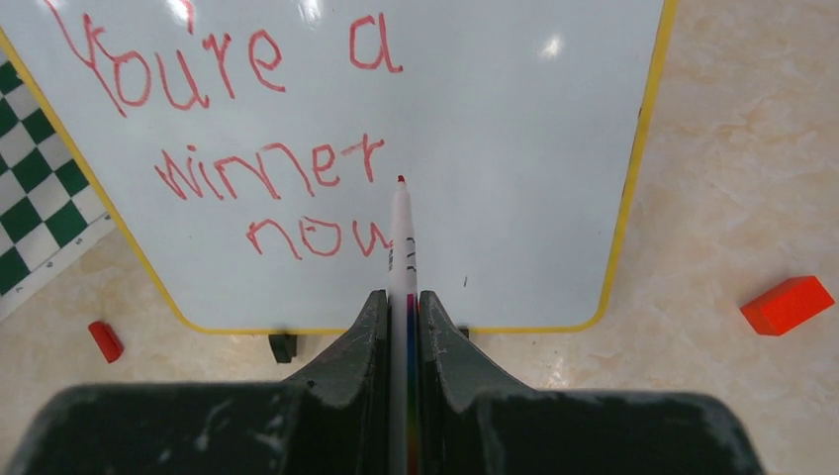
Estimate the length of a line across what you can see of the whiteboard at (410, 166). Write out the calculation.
Physical span ≈ 34.1 cm
Endpoints: (83, 166), (627, 166)
Apparent span = 627 − 83 = 544 px
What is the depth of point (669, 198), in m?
0.367
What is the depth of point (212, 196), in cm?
28.1
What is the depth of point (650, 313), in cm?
35.5
